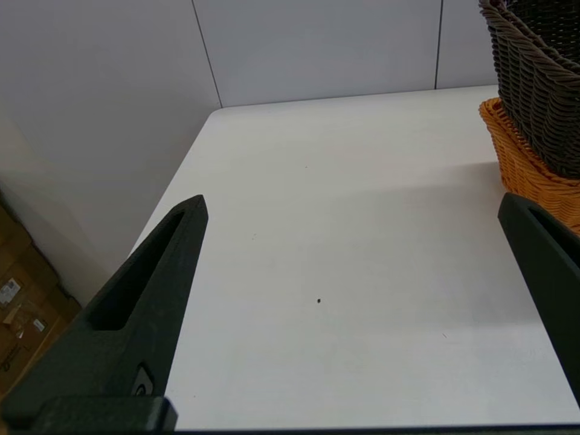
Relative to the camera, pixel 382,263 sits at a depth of 15.3 inches.
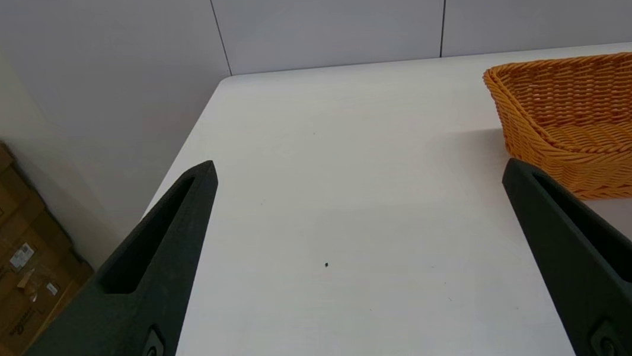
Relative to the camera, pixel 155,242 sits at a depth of 3.6 inches.
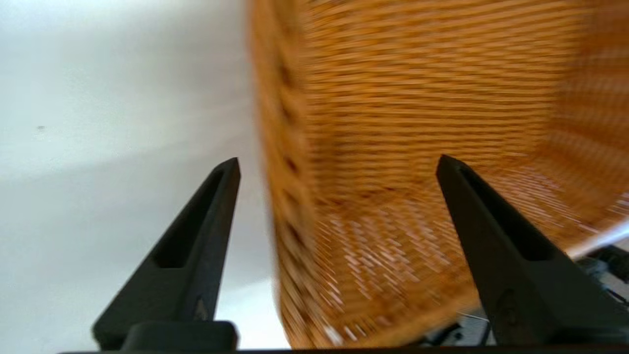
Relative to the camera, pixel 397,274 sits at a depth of 7.0 inches.
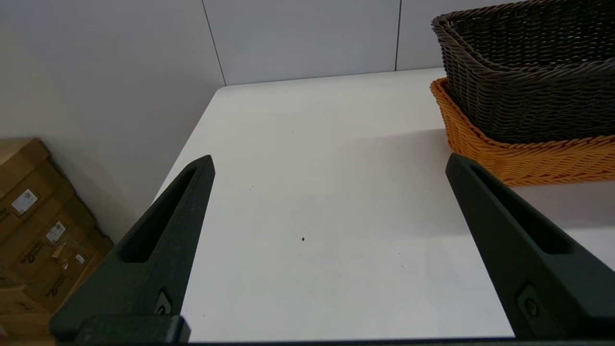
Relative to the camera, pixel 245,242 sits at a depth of 14.6 inches.
